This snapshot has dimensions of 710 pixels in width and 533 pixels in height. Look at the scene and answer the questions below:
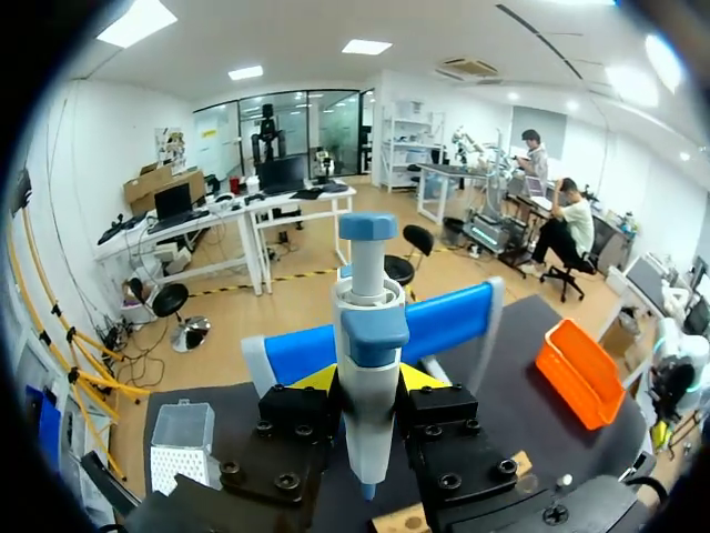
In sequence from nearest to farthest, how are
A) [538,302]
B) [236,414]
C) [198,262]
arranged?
[236,414], [538,302], [198,262]

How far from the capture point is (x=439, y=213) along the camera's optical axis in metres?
2.932

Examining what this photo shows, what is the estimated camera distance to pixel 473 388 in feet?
1.068

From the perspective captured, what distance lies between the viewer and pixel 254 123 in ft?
13.152

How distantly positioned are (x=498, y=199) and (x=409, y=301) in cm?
180.2

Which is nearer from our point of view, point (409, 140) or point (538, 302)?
point (538, 302)

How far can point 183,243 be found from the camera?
227.9 cm

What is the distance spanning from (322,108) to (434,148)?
2718 millimetres

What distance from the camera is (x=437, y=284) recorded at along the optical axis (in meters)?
1.978

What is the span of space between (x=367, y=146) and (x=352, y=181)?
1.077 meters

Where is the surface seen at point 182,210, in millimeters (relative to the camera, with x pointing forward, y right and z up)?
(1367, -1438, 530)

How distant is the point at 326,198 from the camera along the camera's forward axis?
5.088 ft

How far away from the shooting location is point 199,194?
2509 mm

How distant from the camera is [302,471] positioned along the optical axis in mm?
49

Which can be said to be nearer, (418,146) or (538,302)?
(538,302)

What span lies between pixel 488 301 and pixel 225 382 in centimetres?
147.4

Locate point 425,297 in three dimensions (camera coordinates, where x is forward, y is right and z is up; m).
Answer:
(1.841, 0.468, -0.150)

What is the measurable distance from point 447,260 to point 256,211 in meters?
1.817

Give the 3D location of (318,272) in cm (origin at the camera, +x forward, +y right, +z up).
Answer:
(209.2, -42.9, 5.1)

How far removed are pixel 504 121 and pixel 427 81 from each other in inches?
98.05

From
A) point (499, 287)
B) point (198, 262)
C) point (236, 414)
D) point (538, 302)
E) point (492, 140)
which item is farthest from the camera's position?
point (492, 140)

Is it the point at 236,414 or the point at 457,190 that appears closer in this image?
the point at 236,414

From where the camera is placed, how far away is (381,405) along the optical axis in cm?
9.1
